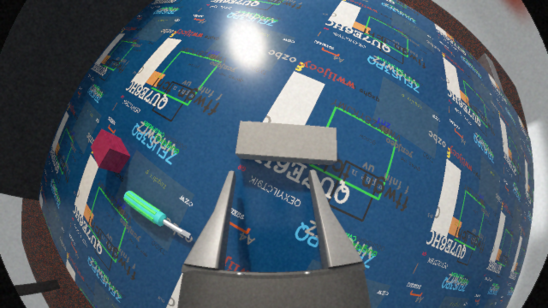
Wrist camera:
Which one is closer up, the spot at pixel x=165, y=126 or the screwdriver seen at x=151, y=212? The screwdriver seen at x=151, y=212
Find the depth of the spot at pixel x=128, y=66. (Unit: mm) 231 mm
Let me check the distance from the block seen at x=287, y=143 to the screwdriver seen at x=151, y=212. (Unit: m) 0.157 m
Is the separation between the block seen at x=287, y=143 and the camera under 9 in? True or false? True
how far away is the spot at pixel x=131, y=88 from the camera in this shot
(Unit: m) 0.215 m
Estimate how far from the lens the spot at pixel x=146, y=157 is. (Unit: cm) 18.4 cm
